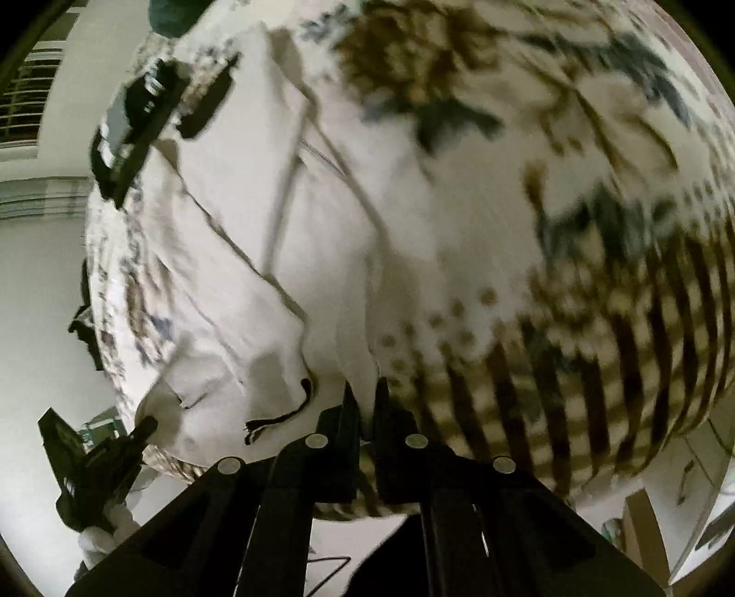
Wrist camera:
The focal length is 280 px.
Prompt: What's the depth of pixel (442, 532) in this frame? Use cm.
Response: 4.5

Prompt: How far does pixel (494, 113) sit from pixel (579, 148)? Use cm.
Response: 4.0

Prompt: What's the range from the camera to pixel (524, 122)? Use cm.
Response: 8.6

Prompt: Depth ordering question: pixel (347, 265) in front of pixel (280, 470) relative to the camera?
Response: No

